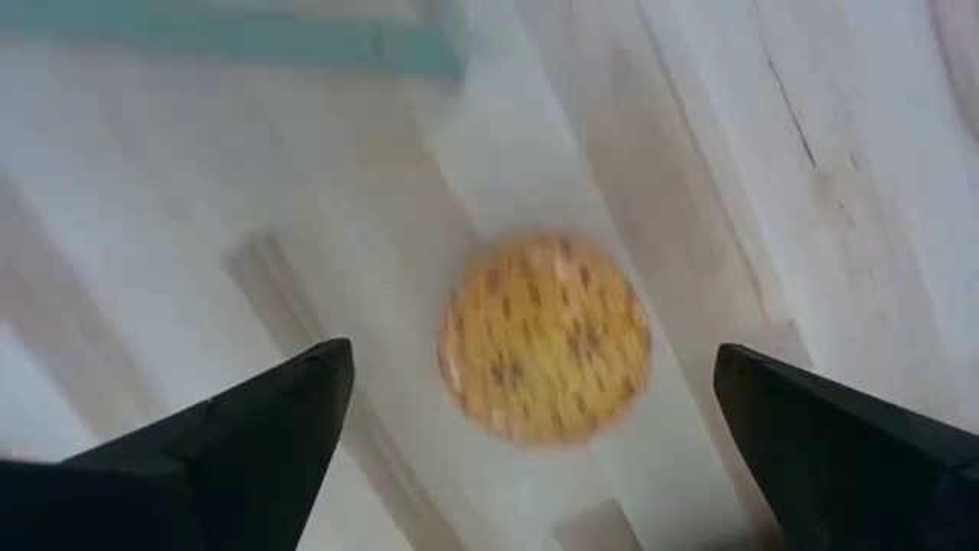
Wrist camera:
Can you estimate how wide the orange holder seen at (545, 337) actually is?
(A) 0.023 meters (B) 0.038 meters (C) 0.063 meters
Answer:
(C)
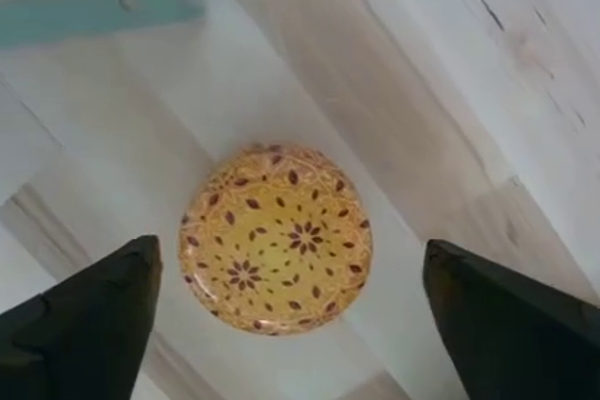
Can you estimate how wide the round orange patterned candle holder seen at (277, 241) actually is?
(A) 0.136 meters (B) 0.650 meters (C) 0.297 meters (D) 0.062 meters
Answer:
(D)
